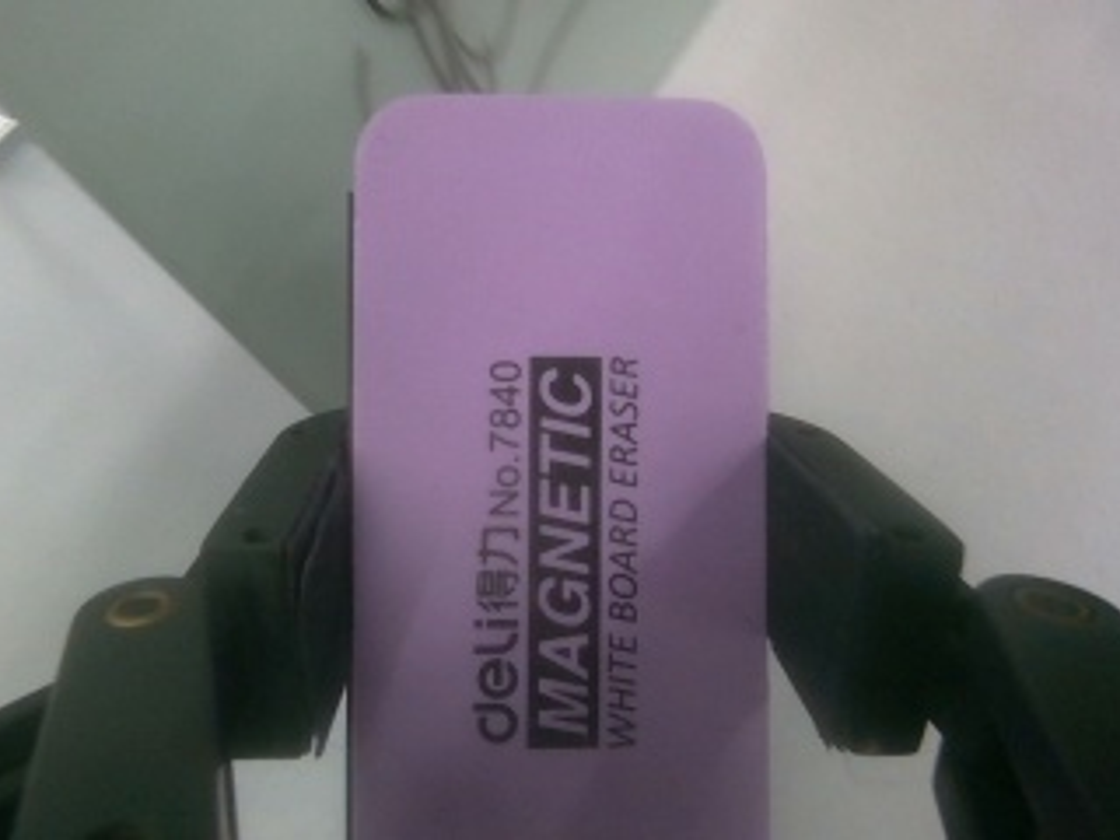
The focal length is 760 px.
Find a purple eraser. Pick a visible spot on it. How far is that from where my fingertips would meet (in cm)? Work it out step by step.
Where the fingertips would meet: pixel (541, 470), depth ≈ 11.4 cm
Purple eraser: pixel (561, 691), depth ≈ 7.9 cm
Ahead = object depth − fingertip depth = 7.9 − 11.4 = -3.5 cm
Right of the fingertips ≈ -0.1 cm
Down from the fingertips ≈ 2.1 cm
Distance = √(ahead² + right² + down²) = √((-3.5)² + (-0.1)² + 2.1²) = 4.1 cm
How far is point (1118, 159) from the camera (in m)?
0.199
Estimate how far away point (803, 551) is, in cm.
7.6
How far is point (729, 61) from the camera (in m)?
0.213
